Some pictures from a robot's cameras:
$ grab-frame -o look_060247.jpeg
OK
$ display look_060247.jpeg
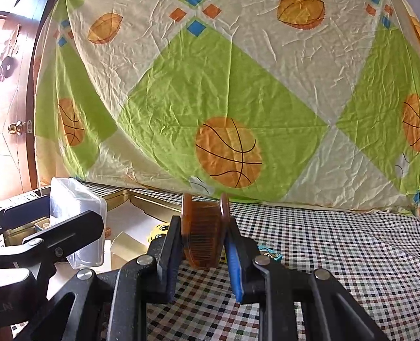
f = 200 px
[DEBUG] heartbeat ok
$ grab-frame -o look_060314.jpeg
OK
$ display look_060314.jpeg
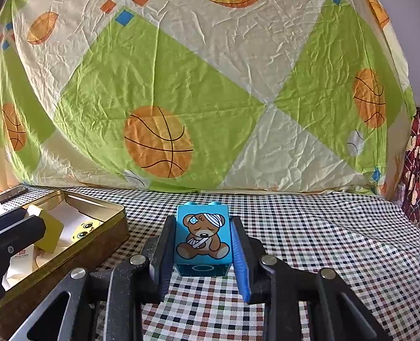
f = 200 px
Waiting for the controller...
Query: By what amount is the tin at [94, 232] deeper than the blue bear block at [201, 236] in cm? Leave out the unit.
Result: 11.1
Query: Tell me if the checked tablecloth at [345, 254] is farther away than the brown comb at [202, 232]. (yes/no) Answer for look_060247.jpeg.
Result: yes
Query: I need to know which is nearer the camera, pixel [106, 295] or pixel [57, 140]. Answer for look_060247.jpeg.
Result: pixel [106, 295]
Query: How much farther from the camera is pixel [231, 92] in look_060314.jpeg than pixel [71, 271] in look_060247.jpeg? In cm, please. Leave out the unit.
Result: 19.9
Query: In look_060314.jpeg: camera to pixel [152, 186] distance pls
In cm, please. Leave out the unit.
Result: 46.9
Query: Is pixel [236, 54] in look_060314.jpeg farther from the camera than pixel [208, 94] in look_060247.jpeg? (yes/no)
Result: no
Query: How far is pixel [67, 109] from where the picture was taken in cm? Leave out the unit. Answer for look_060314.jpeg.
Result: 39.1
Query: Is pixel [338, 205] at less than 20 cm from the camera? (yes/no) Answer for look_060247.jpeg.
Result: no
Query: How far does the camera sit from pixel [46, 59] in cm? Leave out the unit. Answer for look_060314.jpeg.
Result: 34.6
